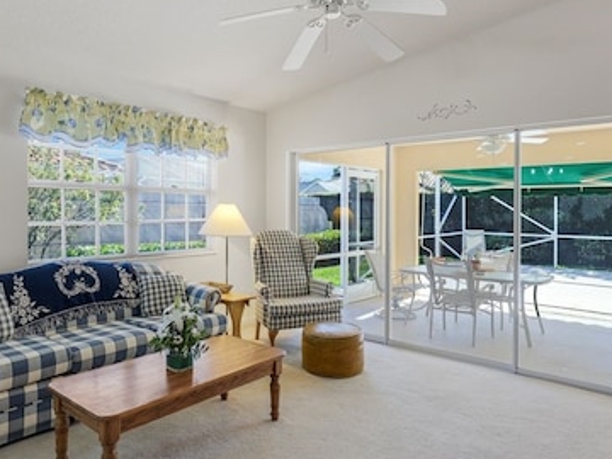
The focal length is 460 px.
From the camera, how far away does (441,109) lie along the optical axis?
418 centimetres

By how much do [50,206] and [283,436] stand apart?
2.63 m

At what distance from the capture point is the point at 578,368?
3776 millimetres

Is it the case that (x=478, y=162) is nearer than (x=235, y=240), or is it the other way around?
(x=478, y=162)

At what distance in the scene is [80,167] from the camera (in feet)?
12.9

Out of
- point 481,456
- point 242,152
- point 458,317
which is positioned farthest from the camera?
point 242,152

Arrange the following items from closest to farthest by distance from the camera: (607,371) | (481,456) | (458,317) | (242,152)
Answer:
(481,456), (607,371), (458,317), (242,152)

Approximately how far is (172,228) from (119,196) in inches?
25.0

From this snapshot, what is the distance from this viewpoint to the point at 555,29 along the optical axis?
11.7ft

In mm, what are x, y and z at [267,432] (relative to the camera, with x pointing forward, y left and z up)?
(2810, 235, -1214)

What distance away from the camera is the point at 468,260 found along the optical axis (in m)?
4.32

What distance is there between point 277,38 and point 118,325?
8.42 feet

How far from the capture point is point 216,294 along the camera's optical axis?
3855 mm

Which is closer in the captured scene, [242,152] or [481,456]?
[481,456]

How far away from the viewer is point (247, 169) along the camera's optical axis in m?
5.34

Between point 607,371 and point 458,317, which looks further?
point 458,317

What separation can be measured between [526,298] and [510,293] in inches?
6.6

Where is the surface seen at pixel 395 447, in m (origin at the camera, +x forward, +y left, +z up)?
(2.65, -0.50, -1.22)

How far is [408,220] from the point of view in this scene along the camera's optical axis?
184 inches

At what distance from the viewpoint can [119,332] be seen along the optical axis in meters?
3.28

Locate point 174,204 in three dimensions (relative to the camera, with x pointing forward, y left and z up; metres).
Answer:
(4.65, 1.35, 0.26)

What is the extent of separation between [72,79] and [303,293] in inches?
114

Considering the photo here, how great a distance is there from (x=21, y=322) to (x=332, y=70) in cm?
343
